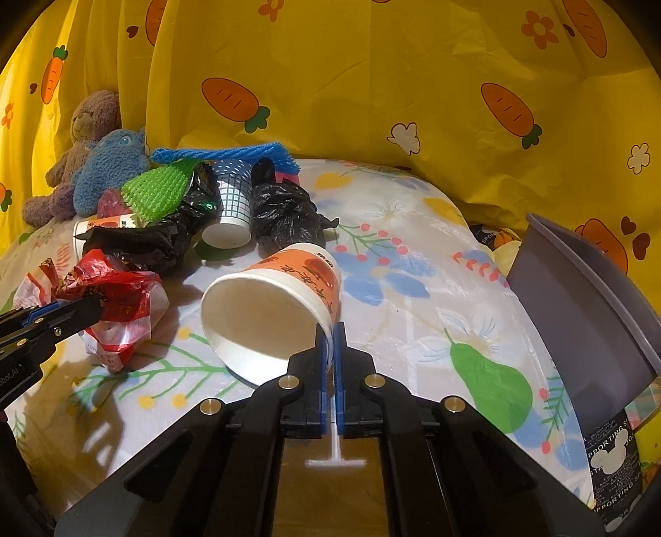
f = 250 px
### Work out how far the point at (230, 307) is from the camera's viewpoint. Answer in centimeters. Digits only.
12.9

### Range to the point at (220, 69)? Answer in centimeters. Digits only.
35.3

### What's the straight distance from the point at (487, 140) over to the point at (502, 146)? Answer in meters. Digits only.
0.036

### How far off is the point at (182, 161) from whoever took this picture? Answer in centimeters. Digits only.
23.3

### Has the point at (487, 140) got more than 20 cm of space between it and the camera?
yes

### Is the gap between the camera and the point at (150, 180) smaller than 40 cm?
yes

